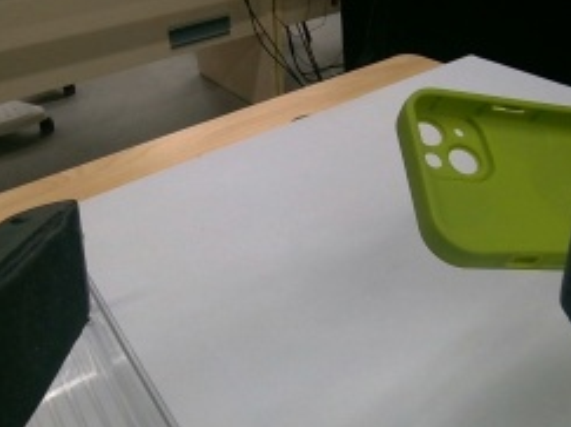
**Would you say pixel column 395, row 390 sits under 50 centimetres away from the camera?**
yes

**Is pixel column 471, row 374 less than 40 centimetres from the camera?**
yes

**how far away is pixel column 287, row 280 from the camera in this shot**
34.6 centimetres

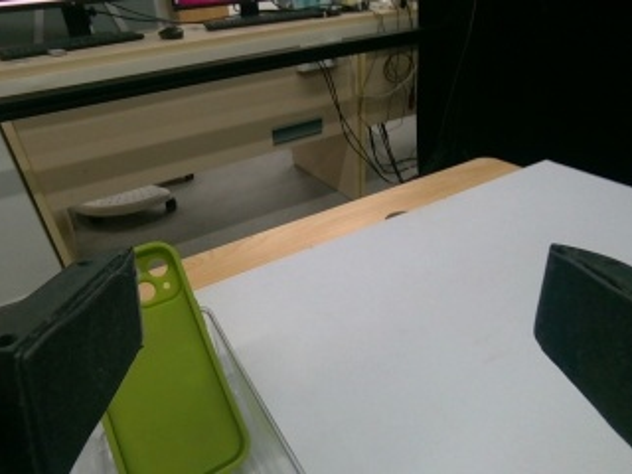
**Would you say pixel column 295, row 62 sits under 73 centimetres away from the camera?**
no

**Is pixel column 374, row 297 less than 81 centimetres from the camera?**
yes

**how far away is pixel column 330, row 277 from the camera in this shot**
43.4 centimetres

